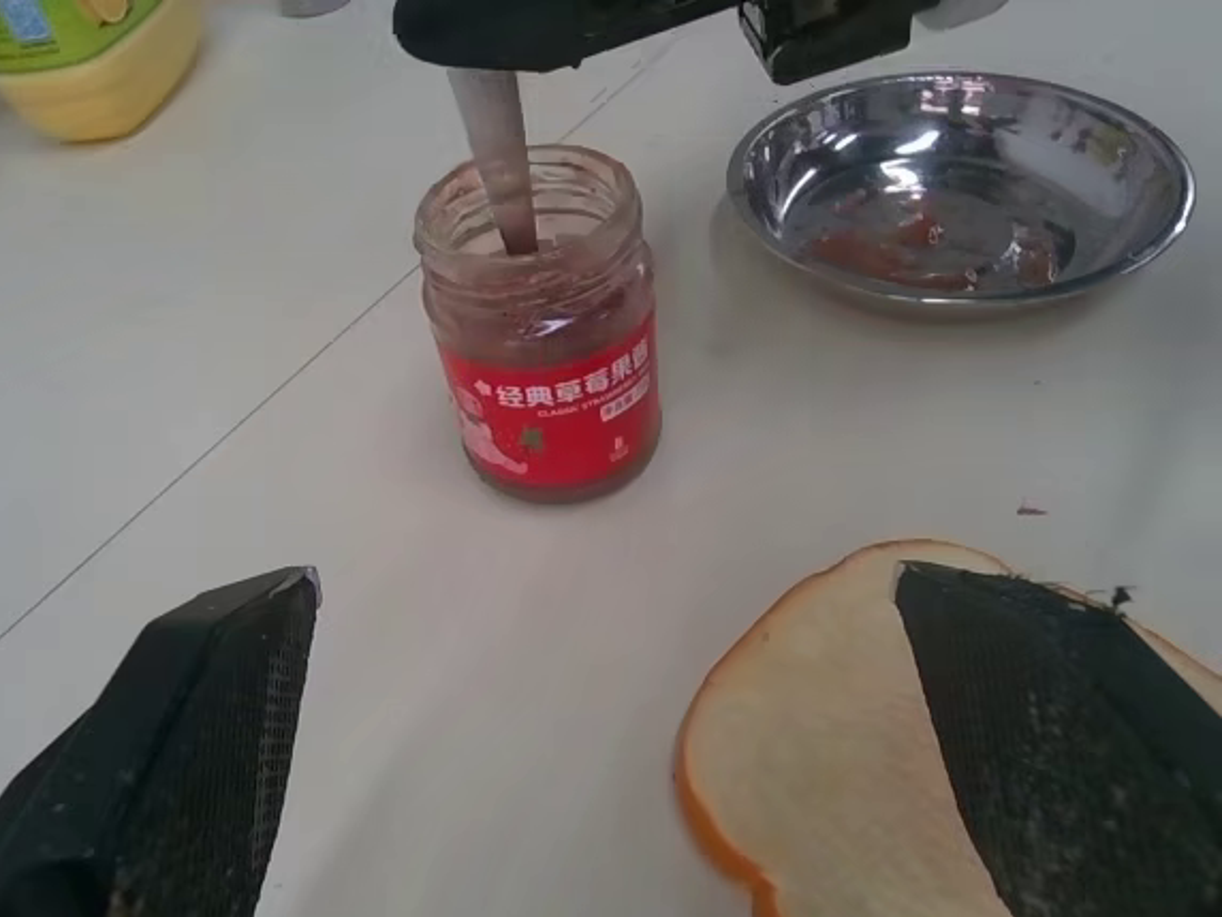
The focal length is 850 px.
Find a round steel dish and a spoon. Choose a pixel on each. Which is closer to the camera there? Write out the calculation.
Round steel dish: at (1116, 249), depth ~ 26.9 cm
Spoon: at (494, 163), depth ~ 19.7 cm
Comparison: 19.7 < 26.9
Answer: spoon
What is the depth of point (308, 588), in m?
0.102
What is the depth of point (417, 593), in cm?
23.5
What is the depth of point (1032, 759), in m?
0.075
